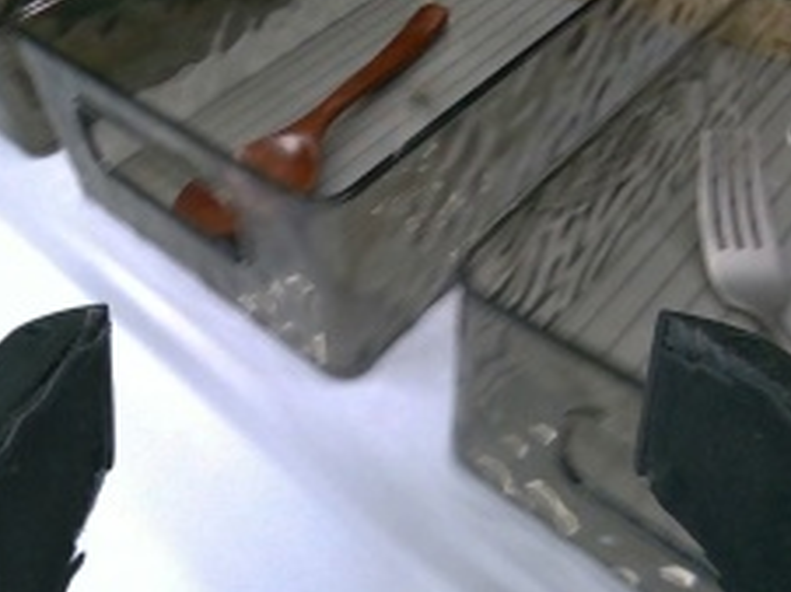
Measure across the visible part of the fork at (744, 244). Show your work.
Physical size ≈ 2.4 cm
Endpoints: (706, 254), (774, 237)
Size in pixels = √((774 - 706)² + (254 - 237)²) = 70 px
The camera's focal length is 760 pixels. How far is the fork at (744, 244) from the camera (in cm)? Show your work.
Depth = focal length × physical size / size in pixels = 760 × 2.4 / 70 = 26.1 cm
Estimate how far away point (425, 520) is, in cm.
20.6
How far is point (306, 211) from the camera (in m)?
0.188
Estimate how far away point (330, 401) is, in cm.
23.4
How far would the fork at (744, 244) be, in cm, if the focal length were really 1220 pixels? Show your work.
Depth = focal length × physical size / size in pixels = 1220 × 2.4 / 70 = 41.8 cm
